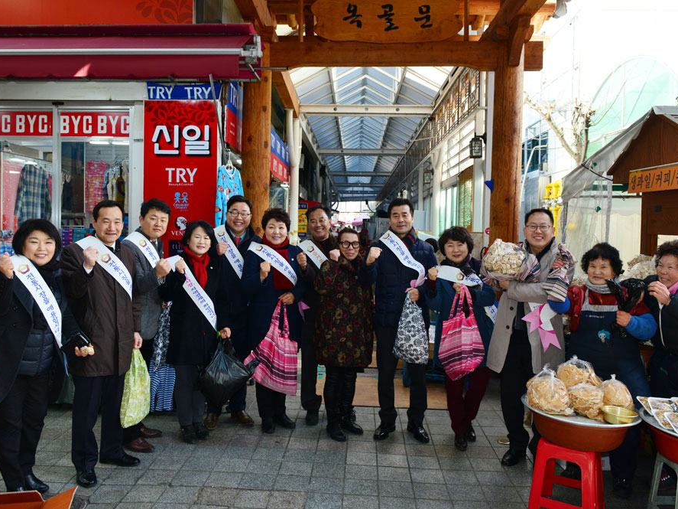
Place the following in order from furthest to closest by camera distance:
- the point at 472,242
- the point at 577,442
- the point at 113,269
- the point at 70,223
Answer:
the point at 70,223 > the point at 472,242 > the point at 113,269 > the point at 577,442

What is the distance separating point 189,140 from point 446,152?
8895mm

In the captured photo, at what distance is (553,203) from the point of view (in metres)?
14.5

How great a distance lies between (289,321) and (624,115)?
1337 centimetres

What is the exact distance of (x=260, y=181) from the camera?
5.91 m

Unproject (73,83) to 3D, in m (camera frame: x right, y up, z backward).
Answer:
(-3.04, 1.96, -5.68)

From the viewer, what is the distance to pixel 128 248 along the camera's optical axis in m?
3.67

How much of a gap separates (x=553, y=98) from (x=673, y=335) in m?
16.7

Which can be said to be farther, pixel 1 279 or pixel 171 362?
pixel 171 362

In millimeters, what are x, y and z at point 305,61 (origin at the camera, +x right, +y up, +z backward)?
(-420, 2409, -6162)

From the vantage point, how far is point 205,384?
3.93 meters

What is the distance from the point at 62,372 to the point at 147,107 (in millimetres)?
3483

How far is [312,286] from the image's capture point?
4.39 meters

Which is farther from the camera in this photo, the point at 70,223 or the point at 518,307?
the point at 70,223

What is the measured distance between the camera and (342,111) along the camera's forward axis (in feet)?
41.9

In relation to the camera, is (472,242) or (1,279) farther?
(472,242)

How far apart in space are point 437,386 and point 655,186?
124 inches

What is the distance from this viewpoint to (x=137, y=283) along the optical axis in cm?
370

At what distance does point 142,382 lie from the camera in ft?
12.5

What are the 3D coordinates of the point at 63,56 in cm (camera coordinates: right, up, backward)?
(-245, 176, -442)

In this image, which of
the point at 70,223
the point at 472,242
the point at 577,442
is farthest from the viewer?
the point at 70,223

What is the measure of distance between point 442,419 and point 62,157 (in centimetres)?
522

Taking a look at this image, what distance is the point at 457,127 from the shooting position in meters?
11.0
